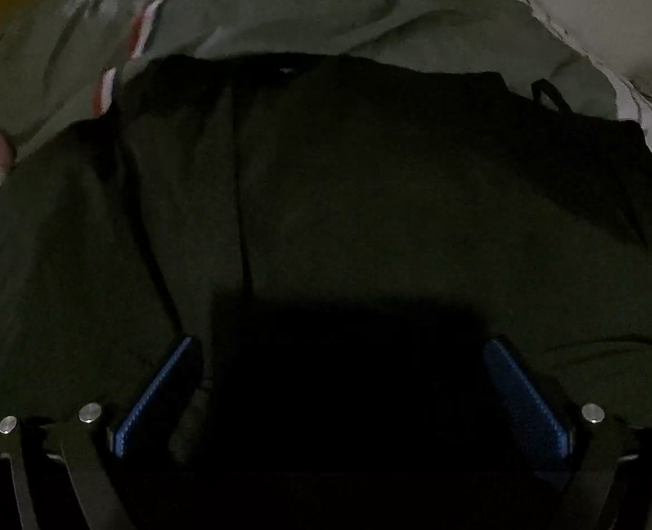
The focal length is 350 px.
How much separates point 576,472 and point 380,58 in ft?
0.910

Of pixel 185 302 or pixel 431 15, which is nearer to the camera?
pixel 185 302

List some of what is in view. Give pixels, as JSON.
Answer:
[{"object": "dark jacket", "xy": [376, 188]}]

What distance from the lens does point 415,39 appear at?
0.237 meters

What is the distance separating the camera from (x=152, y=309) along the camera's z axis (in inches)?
5.32

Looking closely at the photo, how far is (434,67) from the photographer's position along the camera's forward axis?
0.778 feet

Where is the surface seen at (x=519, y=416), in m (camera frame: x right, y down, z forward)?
(0.054, 0.044, 0.080)

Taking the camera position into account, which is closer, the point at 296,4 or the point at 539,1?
the point at 296,4

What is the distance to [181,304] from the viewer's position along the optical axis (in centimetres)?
13.5

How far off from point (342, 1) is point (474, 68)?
132 mm

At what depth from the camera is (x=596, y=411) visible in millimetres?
62

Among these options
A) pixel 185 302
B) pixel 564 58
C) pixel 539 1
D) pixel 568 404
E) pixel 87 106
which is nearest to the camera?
pixel 568 404

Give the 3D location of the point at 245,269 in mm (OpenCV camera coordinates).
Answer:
(-33, 2, 138)

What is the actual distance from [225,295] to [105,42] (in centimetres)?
28.1

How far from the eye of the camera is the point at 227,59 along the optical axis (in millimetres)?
211

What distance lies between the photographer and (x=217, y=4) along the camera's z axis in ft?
0.738

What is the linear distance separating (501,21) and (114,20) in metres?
0.400

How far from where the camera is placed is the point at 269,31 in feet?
0.714
